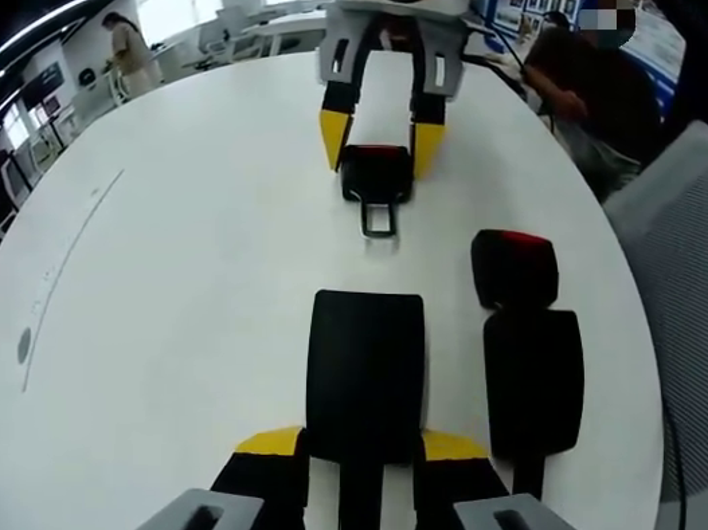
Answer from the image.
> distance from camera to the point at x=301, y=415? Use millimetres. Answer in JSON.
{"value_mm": 124}
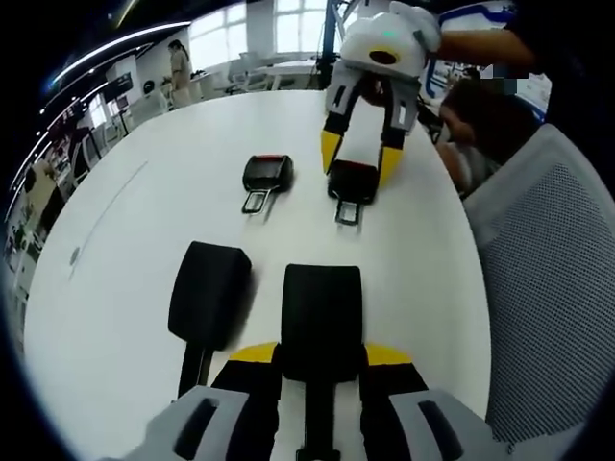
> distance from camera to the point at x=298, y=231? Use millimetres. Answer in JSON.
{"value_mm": 183}
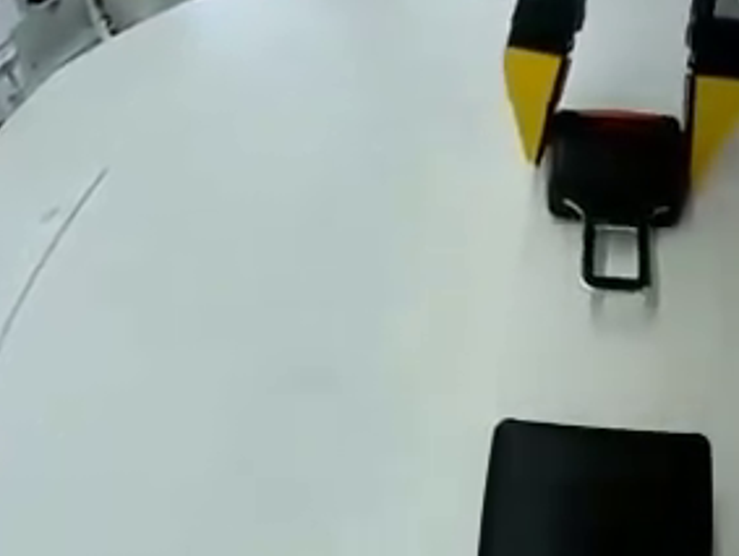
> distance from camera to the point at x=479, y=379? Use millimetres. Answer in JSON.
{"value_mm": 160}
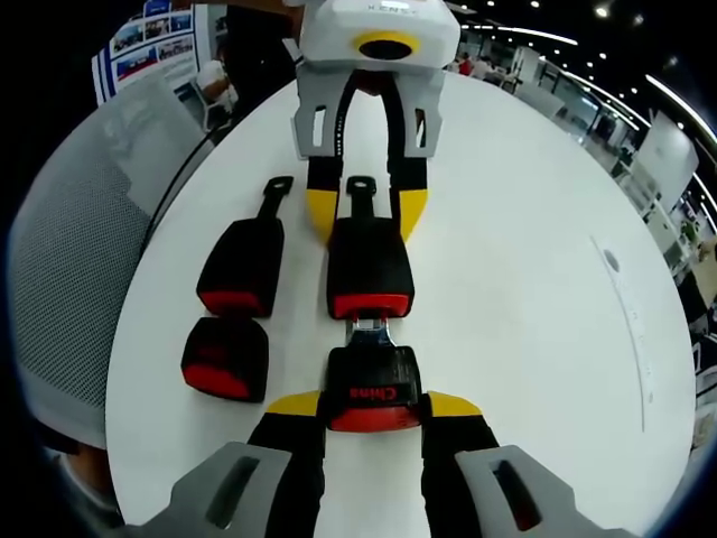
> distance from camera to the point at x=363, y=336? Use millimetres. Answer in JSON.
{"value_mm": 139}
